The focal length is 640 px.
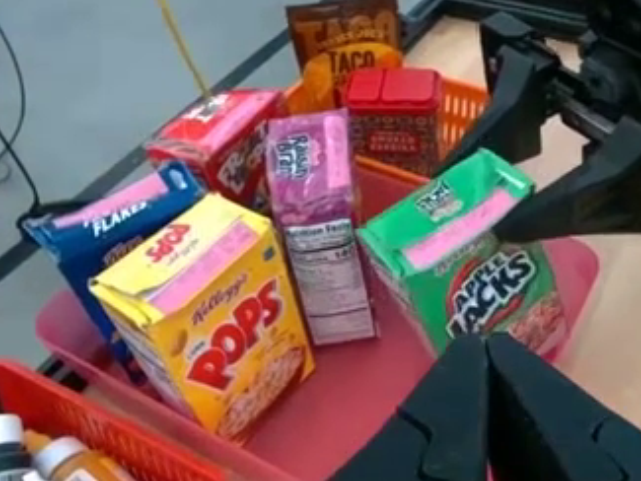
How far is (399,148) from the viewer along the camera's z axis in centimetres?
43.8

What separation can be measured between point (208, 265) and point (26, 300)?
4.800ft

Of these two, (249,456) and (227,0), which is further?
(227,0)

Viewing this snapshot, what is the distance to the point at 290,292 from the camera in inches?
13.03

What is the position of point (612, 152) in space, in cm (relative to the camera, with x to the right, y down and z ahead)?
(12.4, -3.8, 25.7)

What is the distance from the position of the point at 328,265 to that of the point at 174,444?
109mm

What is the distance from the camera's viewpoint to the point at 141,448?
31.3 cm

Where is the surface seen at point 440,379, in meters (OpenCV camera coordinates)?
(0.016, 0.019, 0.084)

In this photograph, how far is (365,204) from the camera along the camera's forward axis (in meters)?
0.42

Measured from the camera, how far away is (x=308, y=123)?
336 mm

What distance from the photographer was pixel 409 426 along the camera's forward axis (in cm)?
7.1

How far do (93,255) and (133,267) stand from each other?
0.087 feet

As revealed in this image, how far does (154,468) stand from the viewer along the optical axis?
1.032 ft

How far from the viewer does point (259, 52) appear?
2.27 m

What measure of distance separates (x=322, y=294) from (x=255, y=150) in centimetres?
9.0

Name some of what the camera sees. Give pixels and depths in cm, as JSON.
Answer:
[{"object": "pink box", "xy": [312, 219], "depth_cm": 30.5}, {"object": "blue-white box", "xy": [119, 221], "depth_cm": 30.7}, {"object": "yellow box", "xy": [225, 316], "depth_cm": 30.2}]

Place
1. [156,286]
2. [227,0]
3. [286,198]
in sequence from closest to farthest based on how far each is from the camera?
[156,286]
[286,198]
[227,0]
